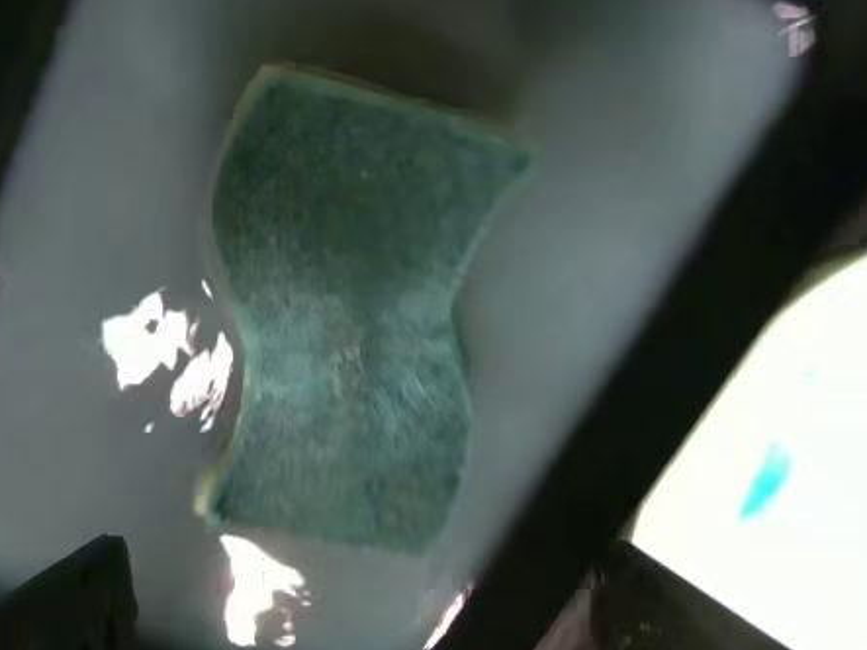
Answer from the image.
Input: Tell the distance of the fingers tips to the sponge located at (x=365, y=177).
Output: 8.9 centimetres
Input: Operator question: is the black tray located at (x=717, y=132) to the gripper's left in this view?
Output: no
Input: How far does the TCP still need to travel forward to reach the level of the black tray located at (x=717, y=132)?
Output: 11.2 centimetres
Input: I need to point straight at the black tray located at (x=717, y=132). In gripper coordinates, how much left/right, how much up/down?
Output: 9.9 centimetres to the right, 4.9 centimetres up
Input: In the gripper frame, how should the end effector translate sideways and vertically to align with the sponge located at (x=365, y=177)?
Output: 0.1 centimetres to the right, 4.3 centimetres up
